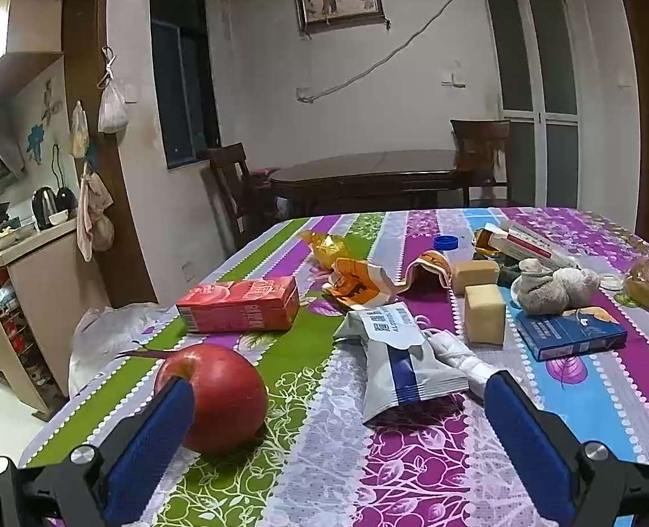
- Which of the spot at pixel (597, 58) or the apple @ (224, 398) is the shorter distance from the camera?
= apple @ (224, 398)
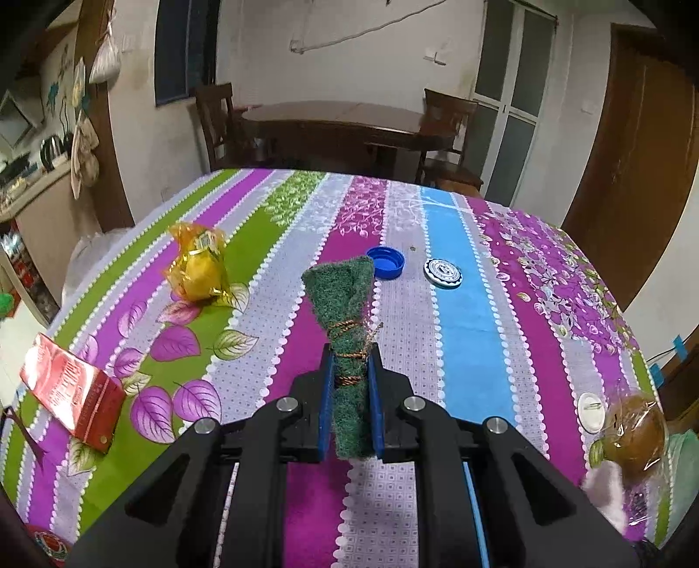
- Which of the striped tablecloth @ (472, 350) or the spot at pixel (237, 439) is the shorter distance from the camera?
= spot at pixel (237, 439)
